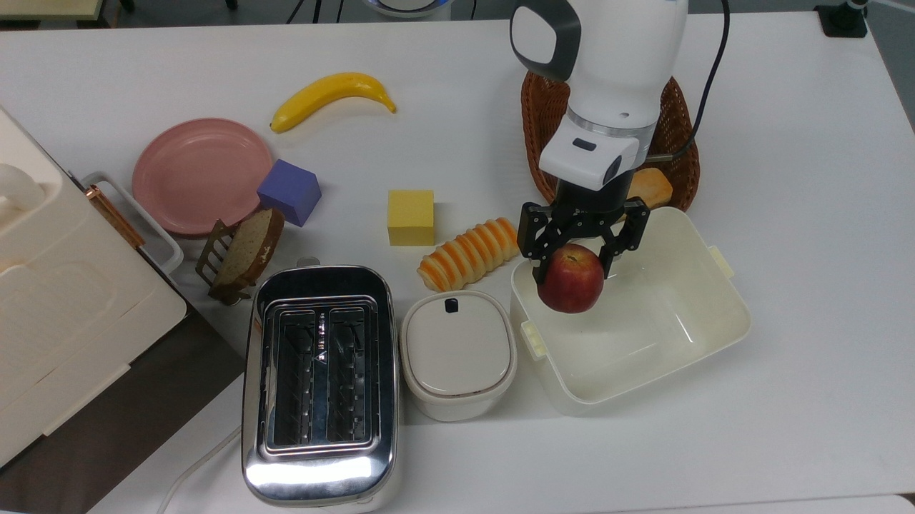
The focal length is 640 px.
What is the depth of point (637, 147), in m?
0.601
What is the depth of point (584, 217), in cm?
69.3
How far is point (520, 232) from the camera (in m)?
0.715
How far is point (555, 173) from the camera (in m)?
0.594
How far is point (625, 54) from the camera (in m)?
0.545
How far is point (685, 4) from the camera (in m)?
0.537
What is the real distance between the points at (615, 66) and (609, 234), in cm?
21.3
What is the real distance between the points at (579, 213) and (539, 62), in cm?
16.9
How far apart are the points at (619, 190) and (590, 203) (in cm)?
3.2
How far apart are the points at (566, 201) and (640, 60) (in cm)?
17.1
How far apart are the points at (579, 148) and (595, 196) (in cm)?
7.3
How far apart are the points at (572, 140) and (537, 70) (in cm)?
9.0
